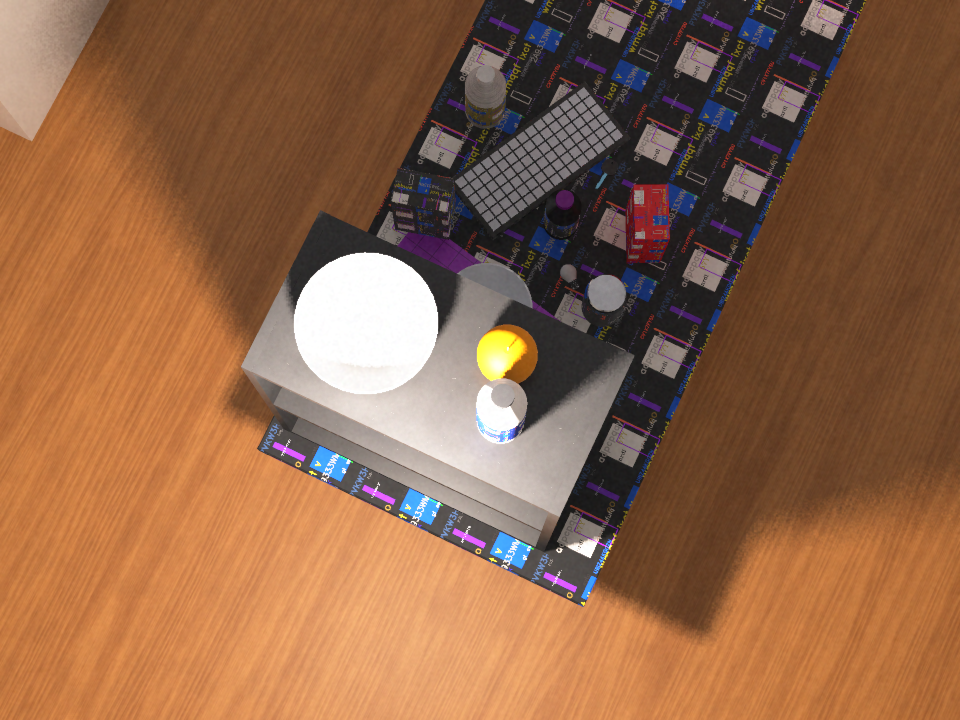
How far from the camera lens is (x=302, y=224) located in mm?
3948

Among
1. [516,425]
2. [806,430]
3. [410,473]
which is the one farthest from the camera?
[806,430]

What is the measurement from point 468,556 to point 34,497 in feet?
3.04

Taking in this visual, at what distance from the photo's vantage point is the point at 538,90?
3.18 metres

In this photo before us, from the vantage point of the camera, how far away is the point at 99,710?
12.310ft

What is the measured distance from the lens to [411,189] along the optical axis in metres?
2.96

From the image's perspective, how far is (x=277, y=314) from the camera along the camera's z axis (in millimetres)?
2519

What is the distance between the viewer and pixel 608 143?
3.15 m

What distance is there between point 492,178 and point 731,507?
1.07 metres

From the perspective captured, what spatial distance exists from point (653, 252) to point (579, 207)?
0.15 meters

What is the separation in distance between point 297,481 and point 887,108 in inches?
60.15

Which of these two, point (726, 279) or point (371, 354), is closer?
point (371, 354)

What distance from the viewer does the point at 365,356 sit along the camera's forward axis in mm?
2504

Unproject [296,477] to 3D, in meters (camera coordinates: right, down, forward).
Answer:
(-0.389, 0.249, 3.844)

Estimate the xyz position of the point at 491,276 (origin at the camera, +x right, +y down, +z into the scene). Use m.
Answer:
(0.020, -0.142, 3.097)

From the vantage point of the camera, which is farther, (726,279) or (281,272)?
(281,272)

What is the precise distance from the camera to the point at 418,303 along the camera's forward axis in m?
2.50
